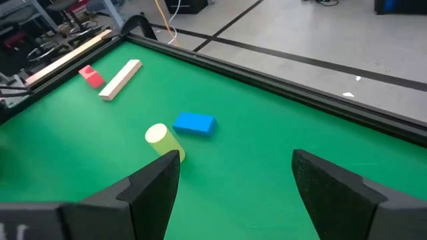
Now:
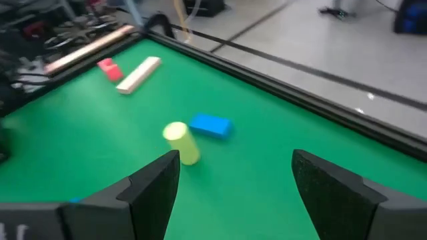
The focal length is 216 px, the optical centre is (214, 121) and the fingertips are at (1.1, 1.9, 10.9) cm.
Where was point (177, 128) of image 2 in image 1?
[158, 130]
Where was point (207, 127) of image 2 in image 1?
[192, 126]
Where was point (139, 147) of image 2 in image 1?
[121, 151]
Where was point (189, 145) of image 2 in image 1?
[172, 146]
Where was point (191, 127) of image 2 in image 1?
[176, 127]
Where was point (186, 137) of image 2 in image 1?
[168, 138]
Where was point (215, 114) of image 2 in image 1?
[199, 112]
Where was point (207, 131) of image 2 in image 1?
[192, 130]
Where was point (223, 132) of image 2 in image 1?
[207, 130]
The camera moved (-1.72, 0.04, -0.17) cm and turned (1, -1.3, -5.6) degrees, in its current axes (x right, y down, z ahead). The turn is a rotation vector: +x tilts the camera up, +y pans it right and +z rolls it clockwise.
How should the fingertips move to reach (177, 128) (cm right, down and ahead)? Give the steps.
Same point in image 1: (158, 130)
Lens distortion: small
Without the rotation = (158, 130) rotated by (-1, 1.3, 5.6) degrees = (162, 128)
Shift in x = 162 - 177 = -15 px
Pixels from centre = 162 - 214 = -52 px
Depth = (focal length * move right - pixels from centre * move ahead) / shift = (216 * (-1.72) - (-52) * (-0.17)) / (-15) = (-371.52 - 8.84) / (-15) = -380.36 / (-15) = 25.4 cm
Right of the camera = (x - centre x) * depth / focal length = (177 - 214) * 25.4 / 216 = -4.4 cm
Down from the camera = (y - centre y) * depth / focal length = (128 - 121) * 25.4 / 216 = 0.8 cm
From the fingertips = (right, down, depth) - fingertips = (-4.4, 0.8, 25.4) - (1.1, 1.9, 10.9) = (-5.5, -1.1, 14.5) cm
Would closing now pinch that exact spot? no
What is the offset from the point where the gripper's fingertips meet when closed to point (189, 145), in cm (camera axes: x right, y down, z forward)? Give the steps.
Same point in image 1: (172, 146)
Lens distortion: small
Without the rotation = (172, 146) rotated by (-1, 1.3, 5.6) degrees = (175, 146)
Shift in x = 175 - 189 = -14 px
Pixels from centre = 175 - 214 = -39 px
Depth = (focal length * move right - pixels from centre * move ahead) / shift = (216 * (-1.72) - (-39) * (-0.17)) / (-14) = (-371.52 - 6.63) / (-14) = -378.15 / (-14) = 27.0 cm
Right of the camera = (x - centre x) * depth / focal length = (189 - 214) * 27.0 / 216 = -3.1 cm
Down from the camera = (y - centre y) * depth / focal length = (145 - 121) * 27.0 / 216 = 3.0 cm
From the fingertips = (right, down, depth) - fingertips = (-3.1, 3.0, 27.0) - (1.1, 1.9, 10.9) = (-4.2, 1.1, 16.1) cm
Would closing now pinch that exact spot? no
